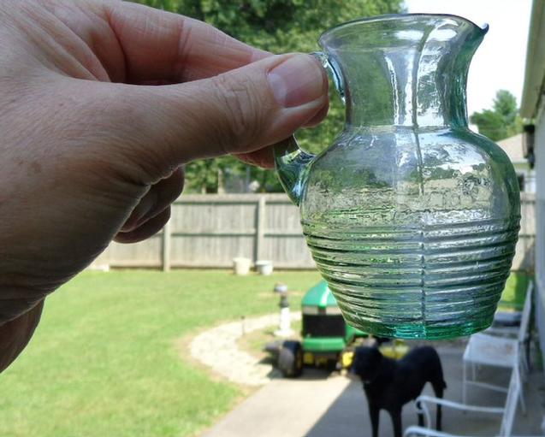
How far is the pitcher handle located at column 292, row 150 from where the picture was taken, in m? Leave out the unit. 0.366
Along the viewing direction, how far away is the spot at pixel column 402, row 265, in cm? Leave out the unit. 31.9
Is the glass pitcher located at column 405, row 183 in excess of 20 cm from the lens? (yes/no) Yes
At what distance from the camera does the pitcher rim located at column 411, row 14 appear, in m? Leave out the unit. 0.323
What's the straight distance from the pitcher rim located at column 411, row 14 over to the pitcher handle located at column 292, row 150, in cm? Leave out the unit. 6.7
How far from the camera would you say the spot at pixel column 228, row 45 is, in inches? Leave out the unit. 17.2
